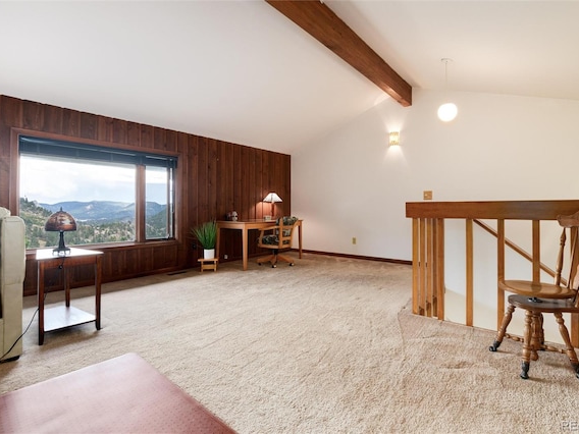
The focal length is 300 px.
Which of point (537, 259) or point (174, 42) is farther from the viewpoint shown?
point (174, 42)

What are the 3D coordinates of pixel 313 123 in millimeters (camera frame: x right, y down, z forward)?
(445, -1703, 5432)

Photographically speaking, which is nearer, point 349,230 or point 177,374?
point 177,374

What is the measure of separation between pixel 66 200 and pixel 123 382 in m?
3.71

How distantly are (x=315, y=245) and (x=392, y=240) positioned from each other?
1655 millimetres

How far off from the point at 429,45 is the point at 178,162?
144 inches

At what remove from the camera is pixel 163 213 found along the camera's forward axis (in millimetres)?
4645

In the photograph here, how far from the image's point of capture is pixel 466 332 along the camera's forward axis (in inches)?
84.8

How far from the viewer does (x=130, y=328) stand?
239cm

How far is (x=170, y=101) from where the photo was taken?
12.7 ft

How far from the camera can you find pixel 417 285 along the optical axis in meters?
2.61

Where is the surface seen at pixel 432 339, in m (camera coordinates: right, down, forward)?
(1.01, 0.86, 2.06)

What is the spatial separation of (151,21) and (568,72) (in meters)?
3.98

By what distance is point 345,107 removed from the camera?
16.8ft

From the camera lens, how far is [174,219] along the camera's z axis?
15.4 ft

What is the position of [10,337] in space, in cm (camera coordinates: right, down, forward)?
(-173, 75, 193)

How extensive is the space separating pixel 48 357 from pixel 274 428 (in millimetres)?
1627

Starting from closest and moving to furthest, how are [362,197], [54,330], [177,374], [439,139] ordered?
1. [177,374]
2. [54,330]
3. [439,139]
4. [362,197]

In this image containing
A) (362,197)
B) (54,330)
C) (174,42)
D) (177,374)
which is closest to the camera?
(177,374)

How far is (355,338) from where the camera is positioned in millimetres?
2112

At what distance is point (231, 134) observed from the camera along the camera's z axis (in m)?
5.14

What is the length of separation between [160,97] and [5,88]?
142cm
